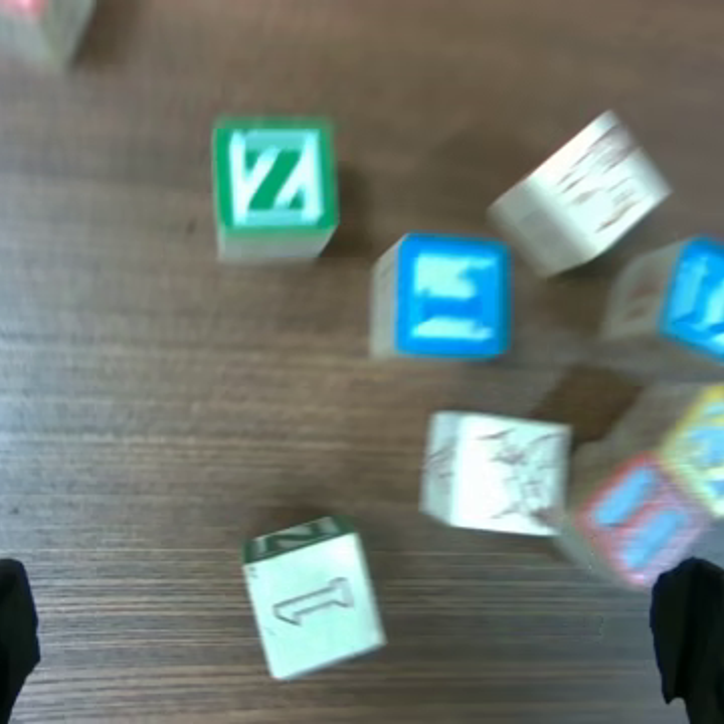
Prompt: lateral/vertical alignment correction for the blue-faced cube near column 441, row 274
[inches] Just the number. Use signs: + is left and up.
Response: [-0.9, 0.7]

Prompt: How far is the white cube near column 495, row 479 from my fingertips? [inches] Just the number.
Response: 3.5

Prompt: how far is the blue-faced cube near column 441, row 274 in front of gripper along the direction its pointing
[inches] Just the number.
Response: 3.8

